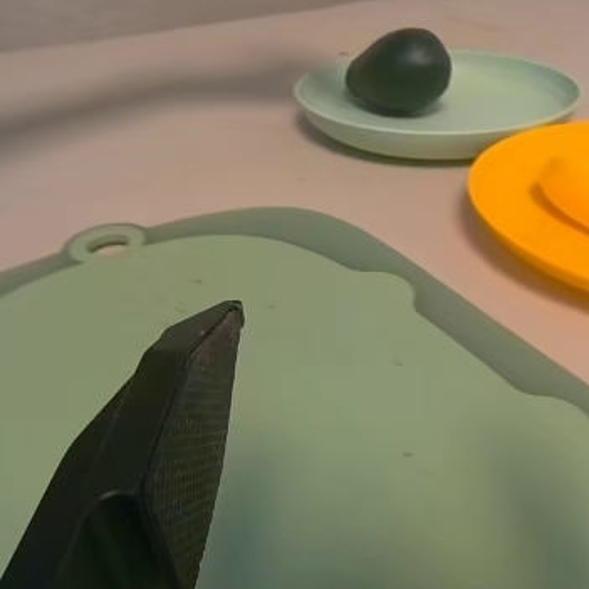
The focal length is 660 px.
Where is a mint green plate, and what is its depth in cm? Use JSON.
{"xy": [499, 96], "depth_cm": 45.3}
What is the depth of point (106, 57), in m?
0.533
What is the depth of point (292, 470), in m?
0.188
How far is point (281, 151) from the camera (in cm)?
38.6
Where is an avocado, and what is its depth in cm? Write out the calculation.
Location: (398, 76)
Endpoints: (365, 105), (440, 43)
Size in pixels = √((440 − 365)² + (105 − 43)²) = 97 px
Actual size ≈ 5.9 cm
Depth = focal length × actual size / size in pixels = 660 × 5.9 / 97 = 40.1 cm
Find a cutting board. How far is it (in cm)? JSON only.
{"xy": [416, 460], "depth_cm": 19.3}
